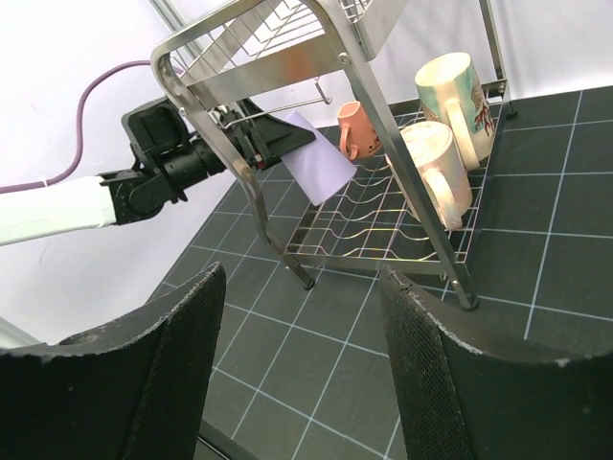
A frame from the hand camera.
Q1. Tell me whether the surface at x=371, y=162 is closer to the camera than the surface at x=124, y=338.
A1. Nope.

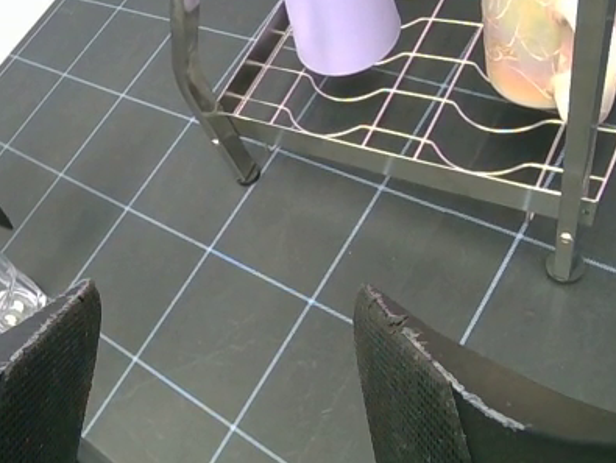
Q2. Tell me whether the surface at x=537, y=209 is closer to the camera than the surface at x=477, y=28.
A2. Yep.

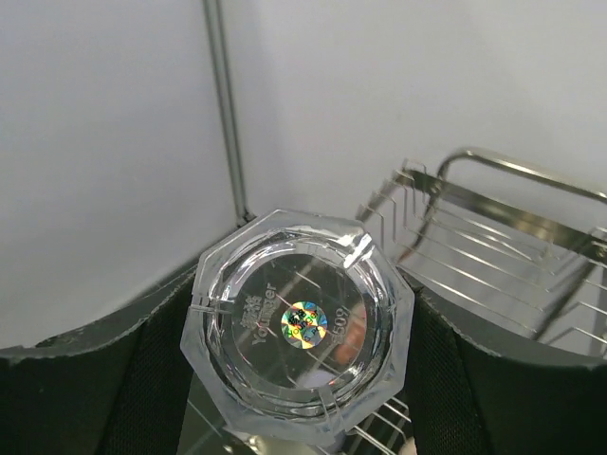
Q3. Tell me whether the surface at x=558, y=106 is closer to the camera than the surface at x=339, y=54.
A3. Yep.

